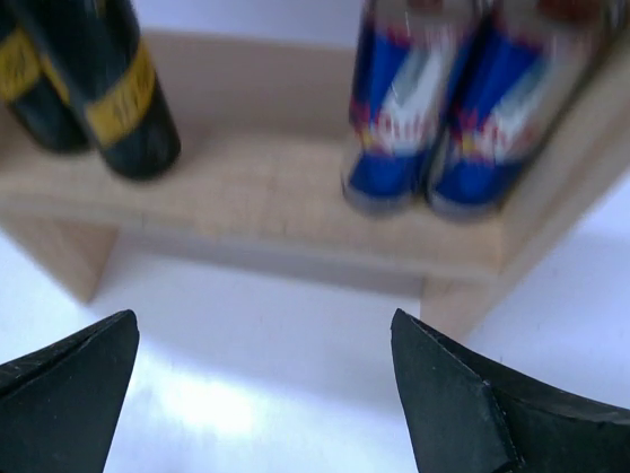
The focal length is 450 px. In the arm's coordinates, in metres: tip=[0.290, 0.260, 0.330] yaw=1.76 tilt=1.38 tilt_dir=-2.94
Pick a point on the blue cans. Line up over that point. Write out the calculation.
Blue cans: pixel (486, 111)
Where the gripper would land: (296, 447)
Offset right in the picture ≈ 0.105 m
Offset up in the picture ≈ 0.115 m
Picture right, in the arm's axes = (cos(yaw), sin(yaw)) = (cos(1.76), sin(1.76)) = (-0.188, 0.982)
Picture up, in the arm's axes = (-sin(yaw), cos(yaw)) = (-0.982, -0.188)
Move = offset right × picture right + offset up × picture up = 0.105 × (-0.188, 0.982) + 0.115 × (-0.982, -0.188) = (-0.133, 0.081) m
Target = tip + move = (0.290, 0.260) + (-0.133, 0.081) = (0.157, 0.341) m
Length of the move = √((-0.133)² + 0.081²) = 0.156 m
Lined up before moving (within 0.02 m)? 0.156 ≥ 0.02, so no
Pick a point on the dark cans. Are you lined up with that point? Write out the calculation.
Dark cans: pixel (122, 102)
Where the gripper would land: (296, 447)
Offset right in the picture ≈ -0.084 m
Offset up in the picture ≈ 0.143 m
Picture right, in the arm's axes = (cos(yaw), sin(yaw)) = (cos(1.76), sin(1.76)) = (-0.188, 0.982)
Picture up, in the arm's axes = (-sin(yaw), cos(yaw)) = (-0.982, -0.188)
Move = offset right × picture right + offset up × picture up = -0.084 × (-0.188, 0.982) + 0.143 × (-0.982, -0.188) = (-0.125, -0.109) m
Target = tip + move = (0.290, 0.260) + (-0.125, -0.109) = (0.165, 0.151) m
Length of the move = √((-0.125)² + (-0.109)²) = 0.166 m
Lined up (within 0.02 m)? 0.166 ≥ 0.02, so no
